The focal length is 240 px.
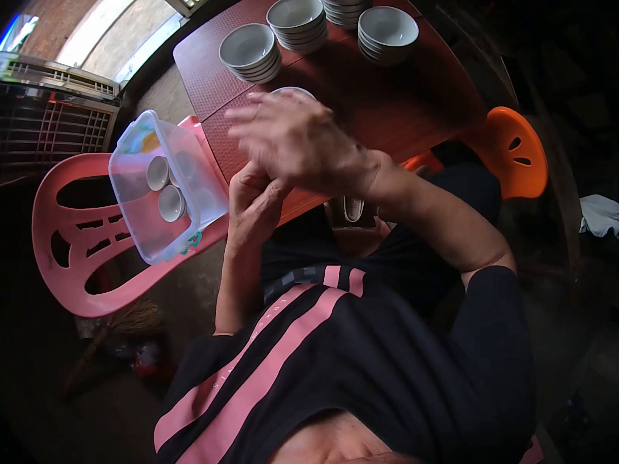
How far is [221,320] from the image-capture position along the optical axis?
0.347 metres

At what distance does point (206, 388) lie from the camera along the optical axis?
18.9cm

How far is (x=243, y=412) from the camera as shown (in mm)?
164

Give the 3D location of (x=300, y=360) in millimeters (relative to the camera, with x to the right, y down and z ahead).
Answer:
(-9, 129, 214)

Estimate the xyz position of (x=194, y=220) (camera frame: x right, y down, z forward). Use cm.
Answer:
(-22.4, -2.1, 42.7)

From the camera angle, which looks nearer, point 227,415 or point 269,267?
point 227,415

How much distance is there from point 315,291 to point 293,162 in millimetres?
195

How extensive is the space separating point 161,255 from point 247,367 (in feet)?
1.211

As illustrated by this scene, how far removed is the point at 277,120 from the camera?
19.9 centimetres

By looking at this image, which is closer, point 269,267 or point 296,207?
point 296,207

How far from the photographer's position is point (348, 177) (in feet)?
0.662

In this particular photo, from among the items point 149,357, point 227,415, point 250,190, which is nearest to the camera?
point 227,415

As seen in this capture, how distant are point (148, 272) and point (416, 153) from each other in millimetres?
676

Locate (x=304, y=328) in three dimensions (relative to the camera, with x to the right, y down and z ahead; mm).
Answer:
(-6, 111, 258)

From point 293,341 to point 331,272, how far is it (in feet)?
0.643

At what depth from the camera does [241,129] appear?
0.214 metres

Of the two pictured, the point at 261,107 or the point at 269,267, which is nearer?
the point at 261,107

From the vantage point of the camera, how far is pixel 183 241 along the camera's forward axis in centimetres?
44.3

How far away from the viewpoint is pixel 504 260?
0.215 metres

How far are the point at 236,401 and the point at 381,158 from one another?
0.273 m

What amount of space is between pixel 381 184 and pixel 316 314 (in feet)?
0.568

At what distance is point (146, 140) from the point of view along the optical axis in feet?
1.572

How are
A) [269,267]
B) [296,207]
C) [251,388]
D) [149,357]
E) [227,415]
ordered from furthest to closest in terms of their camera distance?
[149,357]
[269,267]
[296,207]
[251,388]
[227,415]
